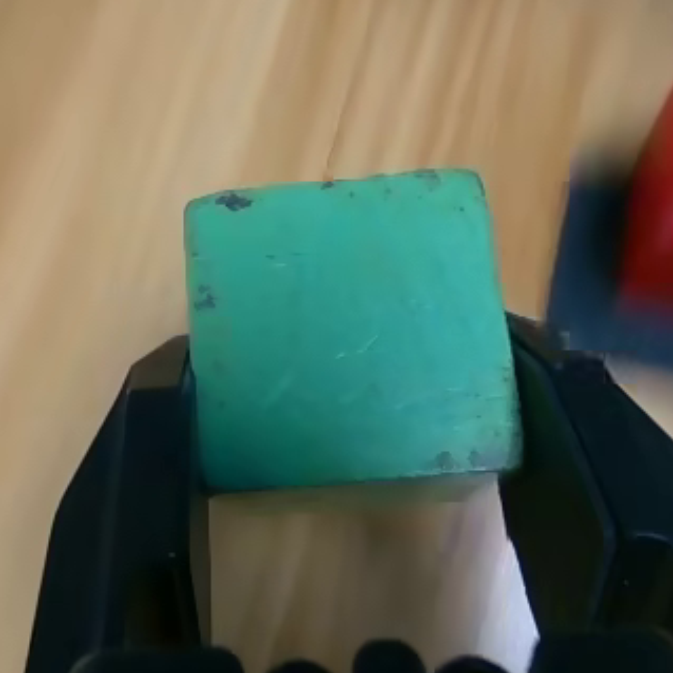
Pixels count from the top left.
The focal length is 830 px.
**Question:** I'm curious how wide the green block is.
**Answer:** Around 0.042 metres

